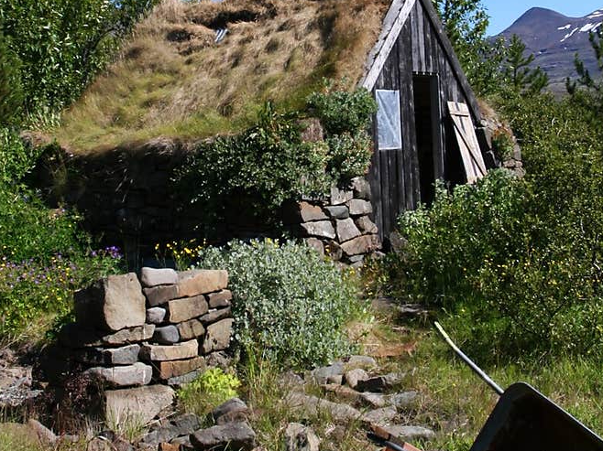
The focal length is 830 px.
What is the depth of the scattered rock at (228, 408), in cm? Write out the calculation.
Opposite edges: (211, 412), (248, 408)
Actual size ≈ 27.5 cm
Apparent size = √((248 - 211)² + (412 - 408)²) = 37 px
Depth = focal length × actual size / apparent size = 830 × 27.5 / 37 = 616.9 cm
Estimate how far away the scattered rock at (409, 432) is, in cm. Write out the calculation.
Opposite edges: (375, 427), (432, 430)
Actual size ≈ 39.1 cm
Apparent size = √((432 - 375)² + (430 - 427)²) = 57 px
Depth = focal length × actual size / apparent size = 830 × 39.1 / 57 = 569.4 cm
